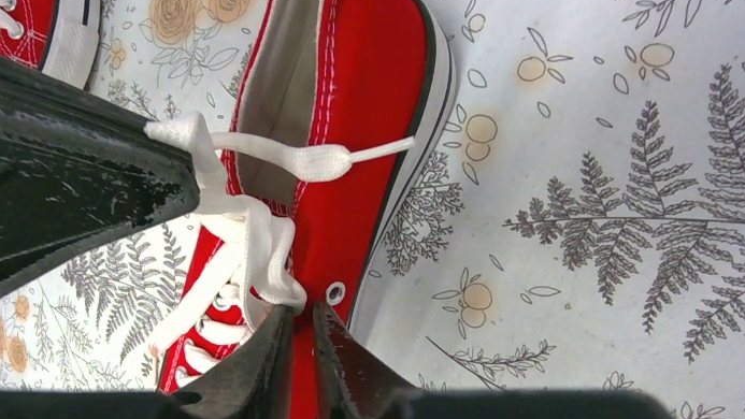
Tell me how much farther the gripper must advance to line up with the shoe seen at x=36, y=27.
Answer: Approximately 186 mm.
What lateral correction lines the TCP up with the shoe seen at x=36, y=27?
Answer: Maybe 152 mm left.
